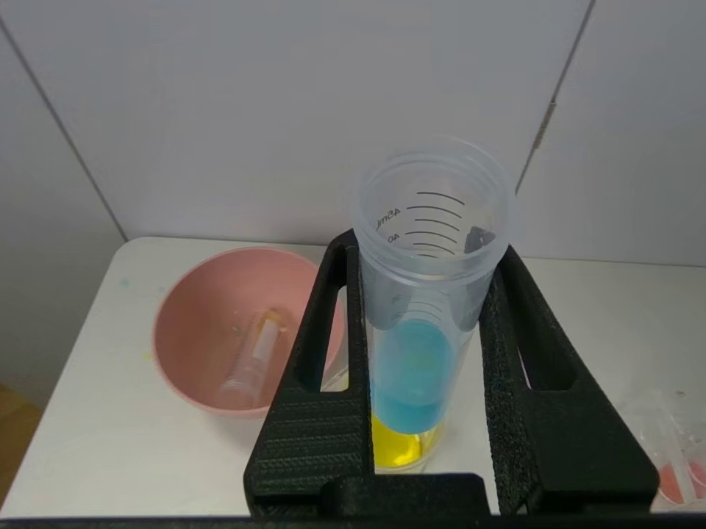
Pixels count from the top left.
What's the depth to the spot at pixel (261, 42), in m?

roughly 0.331 m

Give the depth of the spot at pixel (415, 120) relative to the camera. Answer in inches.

roughly 14.8 in

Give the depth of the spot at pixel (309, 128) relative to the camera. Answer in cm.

roughly 39.1 cm

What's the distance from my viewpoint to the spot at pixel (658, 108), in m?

roughly 0.347 m

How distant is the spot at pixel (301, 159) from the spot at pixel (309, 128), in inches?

roughly 1.4 in

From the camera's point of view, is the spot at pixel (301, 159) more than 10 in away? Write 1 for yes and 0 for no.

1

